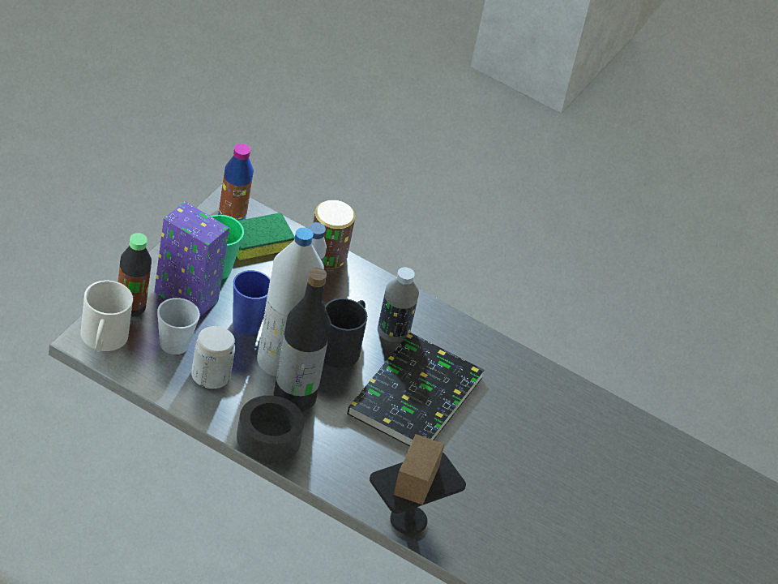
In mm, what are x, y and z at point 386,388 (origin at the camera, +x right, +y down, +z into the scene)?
(-4, 170, 4826)

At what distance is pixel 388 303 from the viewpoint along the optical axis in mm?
4883

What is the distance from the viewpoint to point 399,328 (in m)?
4.915

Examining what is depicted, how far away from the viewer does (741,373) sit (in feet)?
20.733

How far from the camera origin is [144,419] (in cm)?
594.1

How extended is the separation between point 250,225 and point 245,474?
0.971 metres

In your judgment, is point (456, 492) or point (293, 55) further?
point (293, 55)

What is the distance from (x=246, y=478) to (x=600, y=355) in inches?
36.60

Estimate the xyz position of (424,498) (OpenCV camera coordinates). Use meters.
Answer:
(0.058, 0.339, 4.522)

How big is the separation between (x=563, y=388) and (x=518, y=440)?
0.164 m

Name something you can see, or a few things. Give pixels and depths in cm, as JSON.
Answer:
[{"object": "cup", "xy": [177, 324], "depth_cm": 485.6}, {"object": "mug", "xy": [345, 332], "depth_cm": 480.9}]

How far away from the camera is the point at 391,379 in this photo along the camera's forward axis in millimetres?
4844

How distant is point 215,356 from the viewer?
473.0 cm

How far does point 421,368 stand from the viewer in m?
4.873

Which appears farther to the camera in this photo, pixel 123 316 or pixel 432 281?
pixel 432 281

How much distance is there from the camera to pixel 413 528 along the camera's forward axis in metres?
4.624

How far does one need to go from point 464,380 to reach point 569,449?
22.4 cm

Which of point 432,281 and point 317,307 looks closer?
point 317,307
